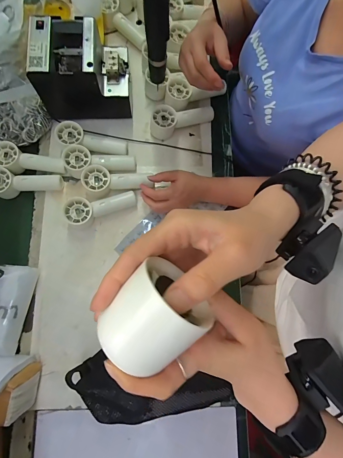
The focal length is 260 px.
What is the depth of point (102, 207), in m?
0.536
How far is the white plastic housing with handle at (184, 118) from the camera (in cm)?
60.8
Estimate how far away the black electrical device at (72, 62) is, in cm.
56.4
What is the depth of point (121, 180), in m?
0.552
